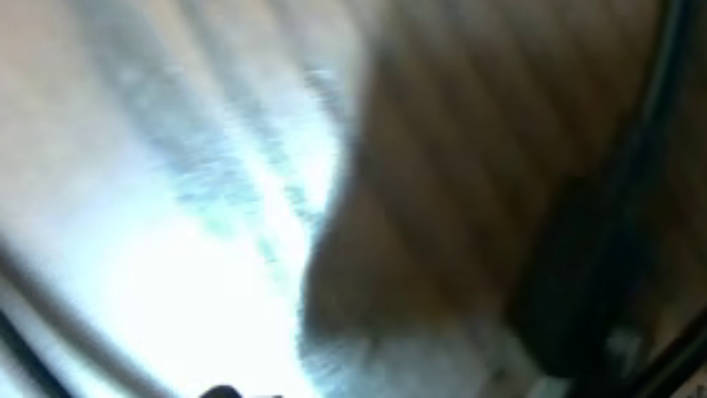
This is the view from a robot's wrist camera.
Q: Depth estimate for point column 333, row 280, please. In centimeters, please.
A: Approx. 11.2 cm.
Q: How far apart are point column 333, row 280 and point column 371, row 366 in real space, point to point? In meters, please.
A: Approx. 0.013 m.
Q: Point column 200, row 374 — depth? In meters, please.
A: Approx. 0.119 m.
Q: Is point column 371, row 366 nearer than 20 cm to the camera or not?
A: Yes.
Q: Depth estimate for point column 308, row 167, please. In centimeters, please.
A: Approx. 10.8 cm.
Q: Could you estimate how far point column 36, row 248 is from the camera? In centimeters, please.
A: Approx. 11.8 cm.
